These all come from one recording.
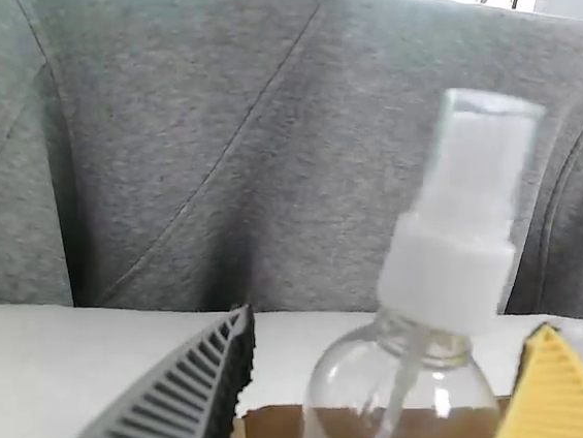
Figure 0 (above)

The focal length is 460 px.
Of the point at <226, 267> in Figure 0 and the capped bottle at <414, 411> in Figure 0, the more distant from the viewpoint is the point at <226, 267> in Figure 0.
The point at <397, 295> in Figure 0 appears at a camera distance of 111 mm.
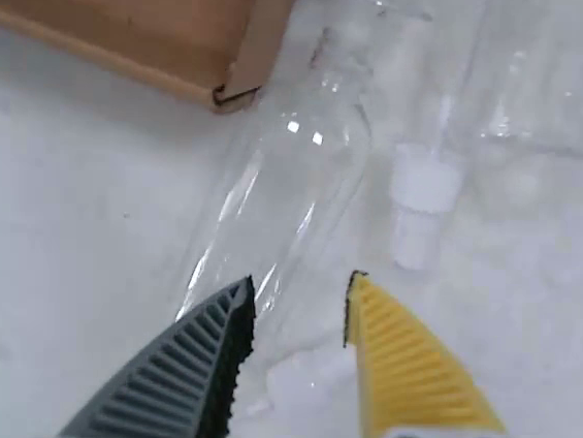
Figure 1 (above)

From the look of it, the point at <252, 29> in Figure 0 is 264 mm from the camera.
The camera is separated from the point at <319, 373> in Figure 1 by 197 mm.
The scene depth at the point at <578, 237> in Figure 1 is 163 mm.
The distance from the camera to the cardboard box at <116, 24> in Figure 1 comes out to 164 mm.
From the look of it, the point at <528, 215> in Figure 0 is 329 mm from the camera.
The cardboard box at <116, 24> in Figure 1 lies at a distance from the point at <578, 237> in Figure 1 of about 177 mm.
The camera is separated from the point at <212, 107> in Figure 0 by 281 mm.
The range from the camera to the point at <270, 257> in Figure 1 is 186 mm.
